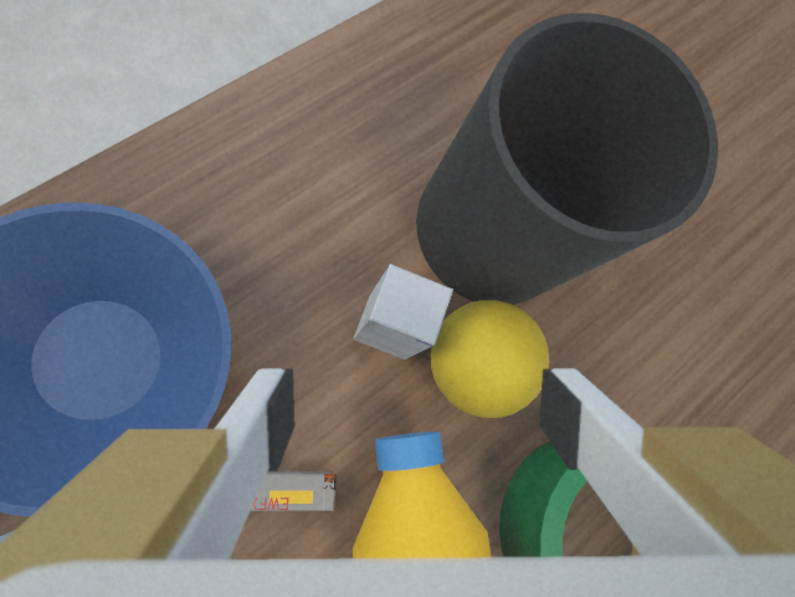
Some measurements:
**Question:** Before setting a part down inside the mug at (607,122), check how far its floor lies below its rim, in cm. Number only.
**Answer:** 11.4

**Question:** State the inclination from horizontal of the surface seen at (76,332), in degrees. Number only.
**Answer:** 0

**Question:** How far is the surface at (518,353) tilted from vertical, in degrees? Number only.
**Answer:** 82

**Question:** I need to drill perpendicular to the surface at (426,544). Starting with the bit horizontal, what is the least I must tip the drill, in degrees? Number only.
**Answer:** 59

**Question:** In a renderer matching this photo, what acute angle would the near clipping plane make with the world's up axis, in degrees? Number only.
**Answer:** 74

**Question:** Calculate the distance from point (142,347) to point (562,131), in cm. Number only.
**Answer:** 23.3

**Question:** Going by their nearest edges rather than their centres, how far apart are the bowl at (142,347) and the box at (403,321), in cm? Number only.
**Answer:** 5.7

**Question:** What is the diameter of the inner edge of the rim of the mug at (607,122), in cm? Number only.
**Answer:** 8.4

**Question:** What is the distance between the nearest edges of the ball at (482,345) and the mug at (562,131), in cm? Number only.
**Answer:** 0.5

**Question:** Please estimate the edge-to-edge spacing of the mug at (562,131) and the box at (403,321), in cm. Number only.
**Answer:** 2.2

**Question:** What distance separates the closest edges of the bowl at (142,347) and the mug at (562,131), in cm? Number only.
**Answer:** 10.5

